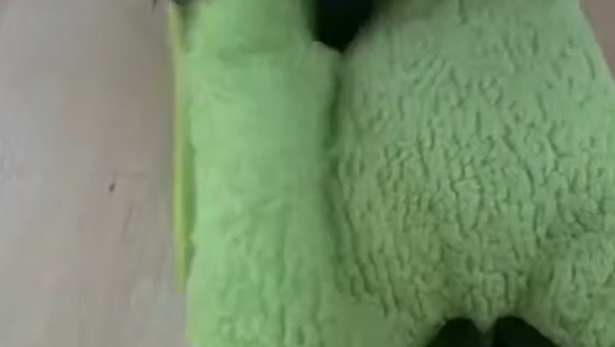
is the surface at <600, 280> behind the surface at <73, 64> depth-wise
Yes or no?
No.
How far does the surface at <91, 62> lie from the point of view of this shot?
12.0 cm, roughly.
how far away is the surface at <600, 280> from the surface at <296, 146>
About 5.8 cm, straight-line.
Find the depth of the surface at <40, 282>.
10.5 cm or so.
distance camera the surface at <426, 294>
Roughly 10.6 cm from the viewpoint.
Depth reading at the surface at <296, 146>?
11.9 cm from the camera.
